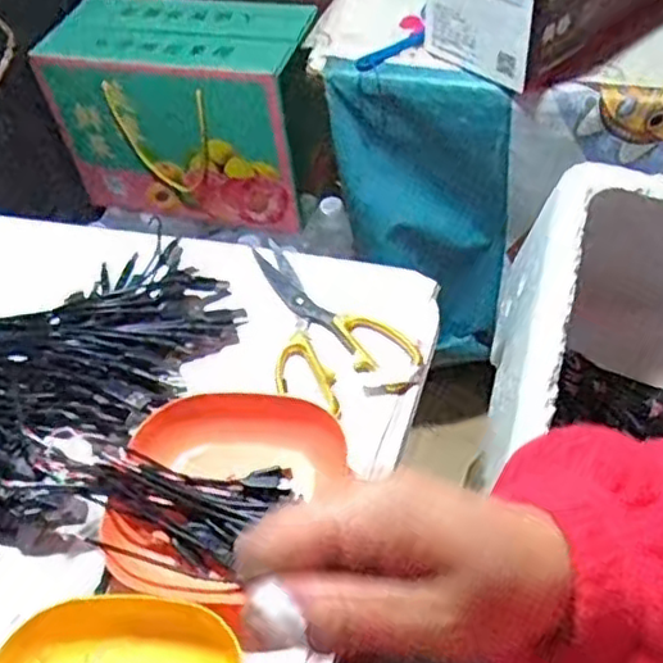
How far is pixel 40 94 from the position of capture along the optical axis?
1026 mm

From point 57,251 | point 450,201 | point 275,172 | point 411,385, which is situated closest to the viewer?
point 411,385

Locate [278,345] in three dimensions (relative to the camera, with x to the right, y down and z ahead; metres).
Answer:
(-0.037, 0.010, 0.566)

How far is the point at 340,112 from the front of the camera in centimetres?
79.1

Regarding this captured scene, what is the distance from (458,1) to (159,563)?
530 millimetres

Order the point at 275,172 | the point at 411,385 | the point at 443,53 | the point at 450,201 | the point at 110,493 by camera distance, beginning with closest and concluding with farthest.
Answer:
the point at 110,493, the point at 411,385, the point at 443,53, the point at 450,201, the point at 275,172

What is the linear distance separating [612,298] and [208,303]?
40.5cm

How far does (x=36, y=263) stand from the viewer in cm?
66.3

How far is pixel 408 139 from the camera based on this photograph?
797 mm

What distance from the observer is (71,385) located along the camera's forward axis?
52.2 centimetres

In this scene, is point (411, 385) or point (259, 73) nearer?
point (411, 385)

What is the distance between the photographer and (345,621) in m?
0.240

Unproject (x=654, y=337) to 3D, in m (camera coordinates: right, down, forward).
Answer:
(0.326, 0.007, 0.798)

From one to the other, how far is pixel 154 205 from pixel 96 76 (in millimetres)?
189

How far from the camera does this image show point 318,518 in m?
0.249

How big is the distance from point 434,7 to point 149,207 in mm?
530

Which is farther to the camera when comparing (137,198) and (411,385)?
(137,198)

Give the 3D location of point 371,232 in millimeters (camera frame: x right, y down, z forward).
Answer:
(45, -112, 907)

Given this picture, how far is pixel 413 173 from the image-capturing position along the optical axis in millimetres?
832

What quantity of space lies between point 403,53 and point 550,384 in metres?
0.373

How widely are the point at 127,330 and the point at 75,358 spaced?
0.045 meters

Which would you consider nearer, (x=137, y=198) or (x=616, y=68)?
(x=616, y=68)

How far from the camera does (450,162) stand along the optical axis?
2.650 feet
